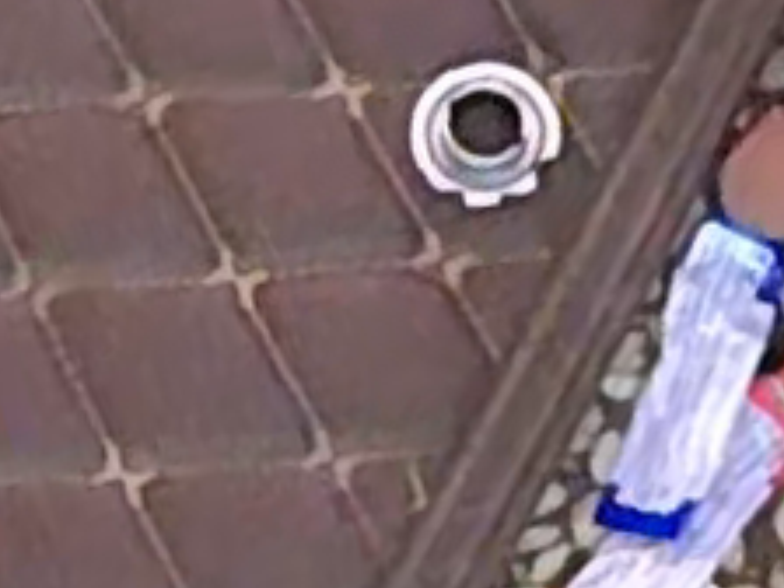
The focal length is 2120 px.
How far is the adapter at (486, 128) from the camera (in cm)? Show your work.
Endpoints: (407, 136), (564, 136)
Physical size ≈ 3.5 cm
Apparent size = 564 - 407 = 157 px
Depth = focal length · physical size / apparent size = 2120 · 3.5 / 157 = 47.3 cm
